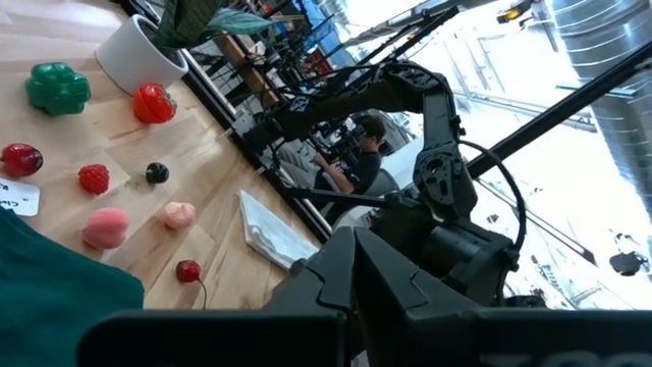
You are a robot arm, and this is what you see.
1. What move in the plane perpendicular to the gripper's axis makes the tool tip face the small red tomato located at <155, 106> head-on?
left by 24.2 centimetres, up by 0.7 centimetres
2. Lateral offset, tool tip to the red cherry located at <21, 157>?
left by 23.8 centimetres
3. fingertips—the white tag distance?
26.8 centimetres
4. What's the approach distance from the fingertips to the red cherry located at <21, 157>?
13.8 centimetres
